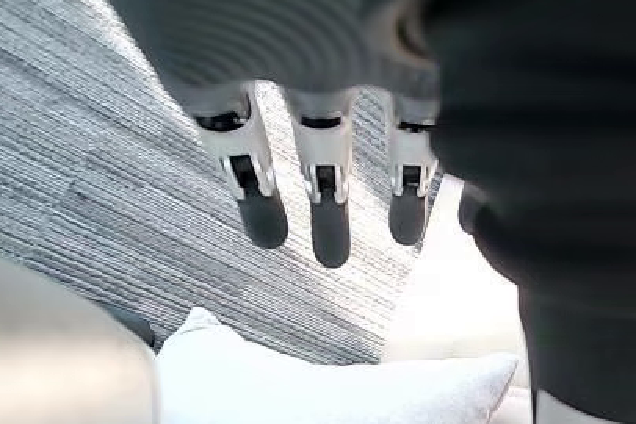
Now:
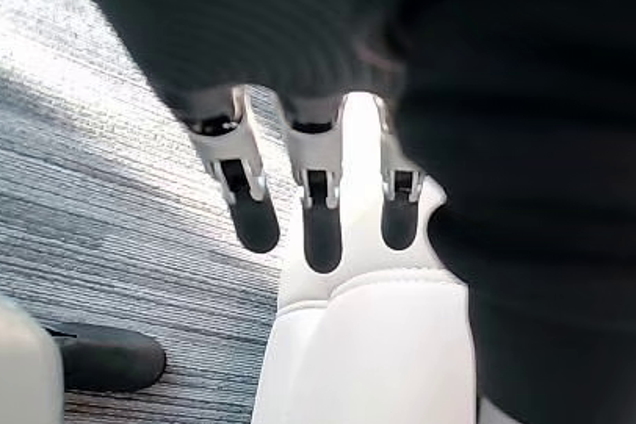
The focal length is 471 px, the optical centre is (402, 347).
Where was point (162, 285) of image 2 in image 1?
[280, 335]
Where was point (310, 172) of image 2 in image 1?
on the gripper
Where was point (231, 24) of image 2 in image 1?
on the gripper
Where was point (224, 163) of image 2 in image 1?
on the gripper
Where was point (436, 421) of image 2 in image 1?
out of view
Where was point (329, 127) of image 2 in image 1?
on the gripper
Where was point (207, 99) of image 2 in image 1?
on the gripper
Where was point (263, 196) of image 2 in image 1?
on the gripper
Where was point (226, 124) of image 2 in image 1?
on the gripper
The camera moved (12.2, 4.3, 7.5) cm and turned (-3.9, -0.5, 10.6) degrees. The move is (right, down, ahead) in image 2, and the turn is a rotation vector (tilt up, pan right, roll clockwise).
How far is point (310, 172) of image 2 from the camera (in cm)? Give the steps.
In image 1: it moves with the camera, so can't triangulate
Depth ~ 14.5 cm
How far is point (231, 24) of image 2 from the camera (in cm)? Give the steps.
In image 1: it moves with the camera, so can't triangulate
Depth ~ 6.3 cm
